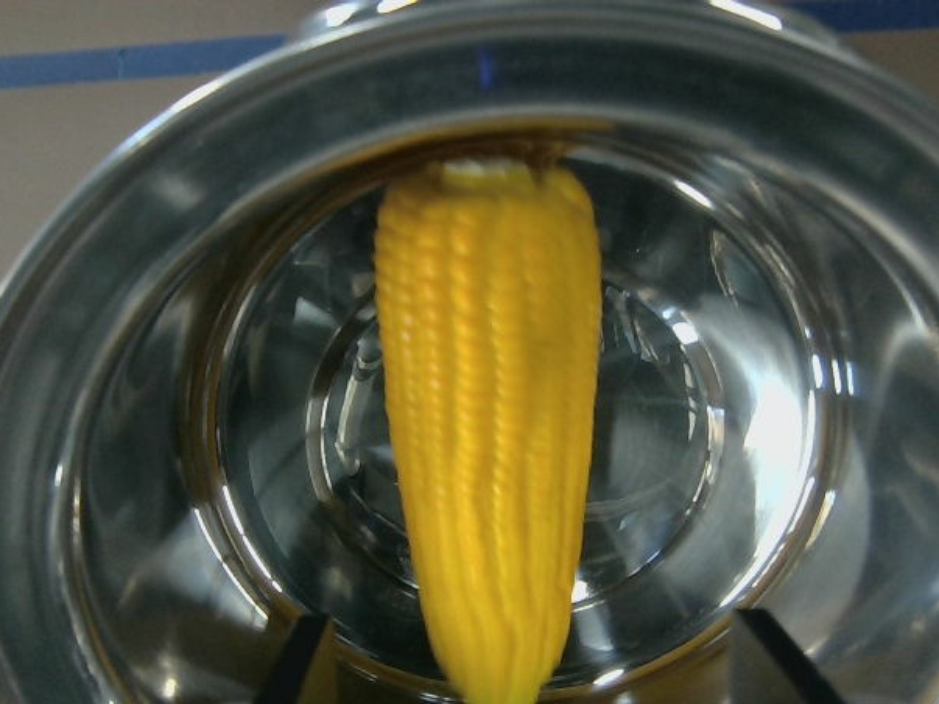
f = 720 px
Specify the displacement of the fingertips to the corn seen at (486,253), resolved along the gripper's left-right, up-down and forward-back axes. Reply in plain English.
For the jaws to reach the corn, they need to travel 0.009 meters left, 0.084 meters up and 0.001 meters forward.
